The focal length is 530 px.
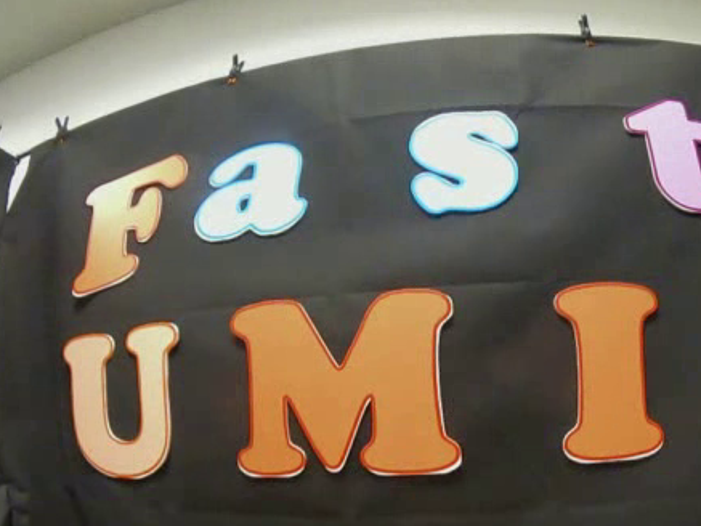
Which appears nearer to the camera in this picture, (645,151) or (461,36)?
(645,151)

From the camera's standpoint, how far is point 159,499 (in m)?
0.75

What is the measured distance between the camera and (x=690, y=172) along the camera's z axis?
758mm

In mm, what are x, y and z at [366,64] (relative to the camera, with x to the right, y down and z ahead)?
(8, -472, 1001)

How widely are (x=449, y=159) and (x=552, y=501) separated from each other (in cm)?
64.5

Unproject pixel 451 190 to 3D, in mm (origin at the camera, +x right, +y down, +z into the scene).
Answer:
(159, -140, 833)

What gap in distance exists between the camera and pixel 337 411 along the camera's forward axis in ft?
2.39

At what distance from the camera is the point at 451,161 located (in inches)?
33.78

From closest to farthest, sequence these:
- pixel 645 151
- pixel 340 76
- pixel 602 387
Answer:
pixel 602 387 < pixel 645 151 < pixel 340 76

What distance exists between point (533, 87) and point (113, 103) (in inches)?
40.92

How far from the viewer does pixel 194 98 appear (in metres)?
1.08

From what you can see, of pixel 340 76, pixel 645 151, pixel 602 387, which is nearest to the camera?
pixel 602 387

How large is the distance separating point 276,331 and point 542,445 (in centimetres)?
45.1

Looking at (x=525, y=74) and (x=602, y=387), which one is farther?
(x=525, y=74)

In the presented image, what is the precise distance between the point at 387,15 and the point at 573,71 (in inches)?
20.25

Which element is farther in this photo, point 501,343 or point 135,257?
point 135,257

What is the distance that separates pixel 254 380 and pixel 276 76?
2.353 ft

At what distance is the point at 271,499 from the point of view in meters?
0.71

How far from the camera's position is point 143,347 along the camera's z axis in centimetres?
83.9

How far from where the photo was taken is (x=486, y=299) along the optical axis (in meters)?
0.74

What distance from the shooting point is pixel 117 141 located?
1.10 meters

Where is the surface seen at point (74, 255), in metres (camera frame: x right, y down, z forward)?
(-0.584, -0.059, 0.981)

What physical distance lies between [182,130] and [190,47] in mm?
437
